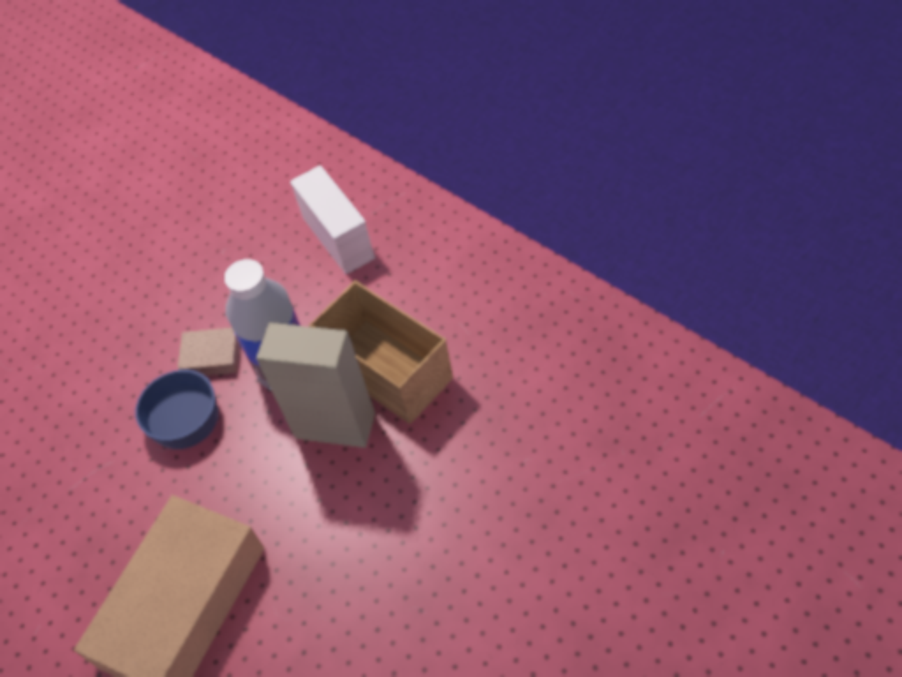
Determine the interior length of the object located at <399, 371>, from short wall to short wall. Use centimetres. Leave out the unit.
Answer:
10.2
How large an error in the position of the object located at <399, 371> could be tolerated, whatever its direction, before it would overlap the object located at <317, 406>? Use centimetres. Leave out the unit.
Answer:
1.1
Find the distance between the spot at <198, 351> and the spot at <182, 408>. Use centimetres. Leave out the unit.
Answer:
5.4
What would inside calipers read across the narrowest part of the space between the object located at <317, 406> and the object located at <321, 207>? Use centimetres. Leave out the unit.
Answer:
14.5
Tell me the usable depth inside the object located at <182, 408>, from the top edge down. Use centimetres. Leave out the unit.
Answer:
2.0
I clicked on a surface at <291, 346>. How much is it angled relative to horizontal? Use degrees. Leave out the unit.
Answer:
0
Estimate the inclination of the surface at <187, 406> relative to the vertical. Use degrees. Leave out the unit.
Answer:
90
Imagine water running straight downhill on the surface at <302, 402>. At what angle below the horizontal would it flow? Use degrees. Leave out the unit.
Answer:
90
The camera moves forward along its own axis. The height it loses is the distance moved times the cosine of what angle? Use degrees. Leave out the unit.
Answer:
35
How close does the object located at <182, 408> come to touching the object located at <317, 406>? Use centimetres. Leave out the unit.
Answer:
7.0
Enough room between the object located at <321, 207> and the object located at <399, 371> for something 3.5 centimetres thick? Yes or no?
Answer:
Yes
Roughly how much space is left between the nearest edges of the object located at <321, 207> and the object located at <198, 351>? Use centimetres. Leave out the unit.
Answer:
11.4
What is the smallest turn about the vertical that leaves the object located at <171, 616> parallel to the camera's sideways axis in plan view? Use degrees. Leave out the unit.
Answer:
66
